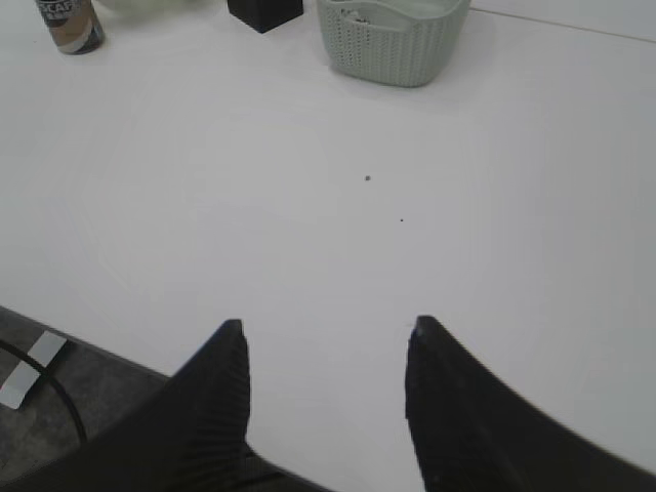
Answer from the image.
- camera range to point (36, 401): 103.8 centimeters
- point (1, 38) z distance from camera: 63.3 centimeters
- depth at point (178, 395): 8.3 centimeters
- far object point (315, 402) vs point (581, 228): point (581, 228)
- estimated 3D distance, point (564, 329) to point (315, 402): 18.9 centimeters
- point (538, 397) depth from viewpoint: 34.1 centimeters
- sensor-to-point (564, 329) distance: 37.2 centimeters
